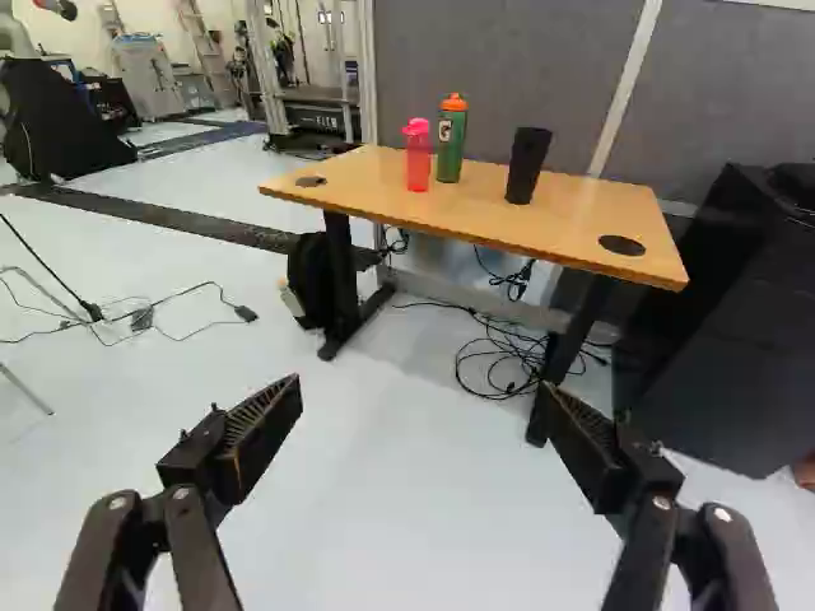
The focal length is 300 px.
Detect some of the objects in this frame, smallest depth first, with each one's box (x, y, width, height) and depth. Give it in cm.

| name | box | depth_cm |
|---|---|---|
| black tumbler | [506, 127, 47, 78] | 71.6 |
| pink water bottle | [402, 117, 28, 75] | 75.8 |
| green Gatorade bottle | [437, 93, 32, 90] | 80.3 |
| black backpack | [288, 232, 47, 98] | 124.5 |
| black cable | [391, 300, 218, 101] | 139.3 |
| black cable | [472, 244, 64, 58] | 142.5 |
| black cable | [0, 277, 257, 71] | 150.0 |
| black cable | [379, 225, 31, 30] | 161.5 |

